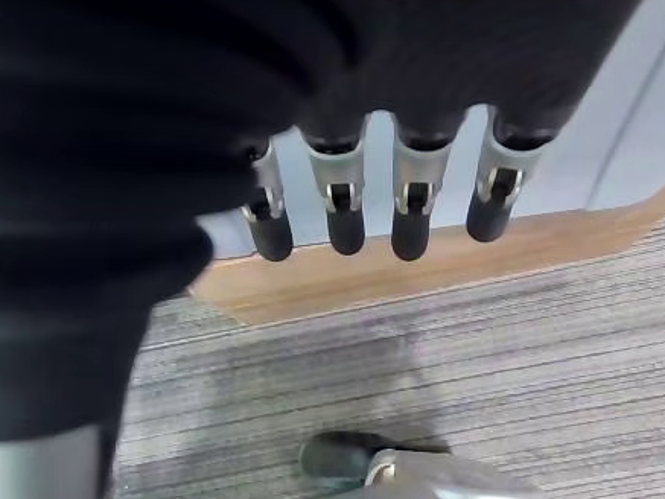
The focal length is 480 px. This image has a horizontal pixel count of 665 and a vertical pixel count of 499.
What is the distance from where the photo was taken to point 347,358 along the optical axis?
23.56 inches

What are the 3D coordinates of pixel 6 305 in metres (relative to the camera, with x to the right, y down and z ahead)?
(-0.036, 0.006, 0.054)

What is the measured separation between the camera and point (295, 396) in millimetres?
583

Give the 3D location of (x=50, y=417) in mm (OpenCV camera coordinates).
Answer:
(-37, 22, 63)

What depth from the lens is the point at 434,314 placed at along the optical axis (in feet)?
2.01

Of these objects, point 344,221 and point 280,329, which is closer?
point 344,221

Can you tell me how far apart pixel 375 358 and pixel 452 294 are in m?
0.13

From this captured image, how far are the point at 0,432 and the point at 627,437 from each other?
639 mm

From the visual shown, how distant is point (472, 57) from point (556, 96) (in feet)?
0.08

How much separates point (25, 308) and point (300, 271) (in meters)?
0.41

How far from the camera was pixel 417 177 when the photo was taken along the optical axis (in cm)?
16.3

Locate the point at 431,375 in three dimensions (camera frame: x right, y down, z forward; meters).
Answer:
(0.124, 0.157, 0.582)

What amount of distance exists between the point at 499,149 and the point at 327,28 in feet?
0.27

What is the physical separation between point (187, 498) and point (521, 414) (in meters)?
0.42

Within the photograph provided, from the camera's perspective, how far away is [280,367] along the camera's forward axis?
1.963 ft

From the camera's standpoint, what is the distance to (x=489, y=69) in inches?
3.40

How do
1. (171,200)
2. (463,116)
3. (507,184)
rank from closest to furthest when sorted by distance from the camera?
(171,200) → (463,116) → (507,184)

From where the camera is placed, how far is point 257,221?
0.23 meters

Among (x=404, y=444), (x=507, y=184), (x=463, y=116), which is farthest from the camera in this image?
(x=404, y=444)

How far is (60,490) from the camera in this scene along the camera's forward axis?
0.07 meters

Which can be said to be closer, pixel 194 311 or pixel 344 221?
pixel 344 221

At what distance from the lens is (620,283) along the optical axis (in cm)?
60.0
